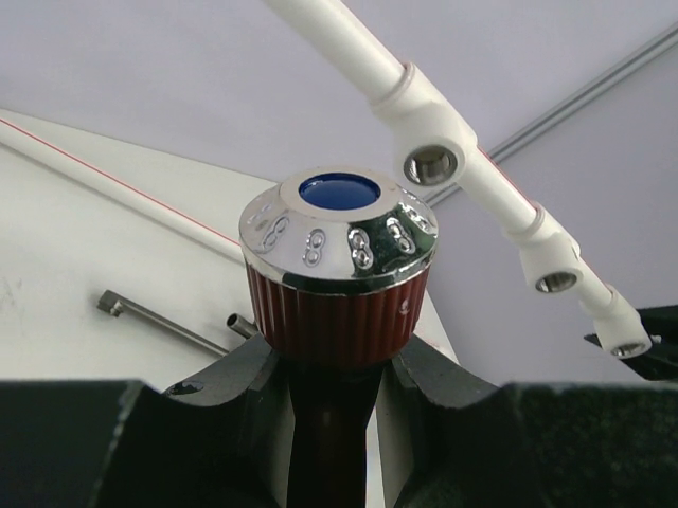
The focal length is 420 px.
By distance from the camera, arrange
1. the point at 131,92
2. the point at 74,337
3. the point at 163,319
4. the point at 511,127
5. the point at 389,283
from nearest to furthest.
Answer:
the point at 389,283
the point at 74,337
the point at 163,319
the point at 131,92
the point at 511,127

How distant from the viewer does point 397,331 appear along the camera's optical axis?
88mm

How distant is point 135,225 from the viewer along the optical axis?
1.722 feet

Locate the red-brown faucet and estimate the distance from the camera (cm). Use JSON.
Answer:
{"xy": [337, 286], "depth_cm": 7.4}

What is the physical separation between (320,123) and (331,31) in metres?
0.50

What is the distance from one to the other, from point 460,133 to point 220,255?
454mm

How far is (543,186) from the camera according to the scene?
0.92 meters

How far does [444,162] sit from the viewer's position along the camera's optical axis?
0.725 feet

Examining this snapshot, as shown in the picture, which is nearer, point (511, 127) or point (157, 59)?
point (157, 59)

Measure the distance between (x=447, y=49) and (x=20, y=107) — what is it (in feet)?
1.88

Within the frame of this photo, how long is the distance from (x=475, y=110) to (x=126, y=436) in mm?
867

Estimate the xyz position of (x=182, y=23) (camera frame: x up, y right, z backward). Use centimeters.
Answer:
(26.1, -17.5, -45.3)

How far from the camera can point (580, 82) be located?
2.732ft

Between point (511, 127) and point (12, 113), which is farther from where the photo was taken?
point (511, 127)

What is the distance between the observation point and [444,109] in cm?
22.3

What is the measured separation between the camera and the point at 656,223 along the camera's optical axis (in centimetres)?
78.4

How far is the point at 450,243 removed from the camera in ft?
3.46

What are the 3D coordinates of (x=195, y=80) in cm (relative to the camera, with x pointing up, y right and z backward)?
(23.0, -18.7, -52.8)
